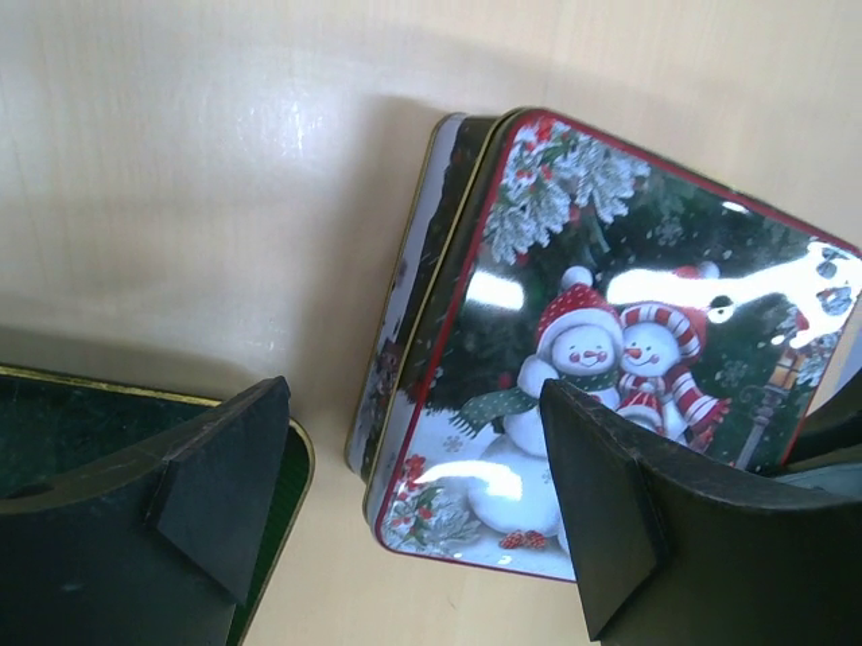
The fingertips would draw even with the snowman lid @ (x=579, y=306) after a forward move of 41 mm.
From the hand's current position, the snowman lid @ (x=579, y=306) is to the right.
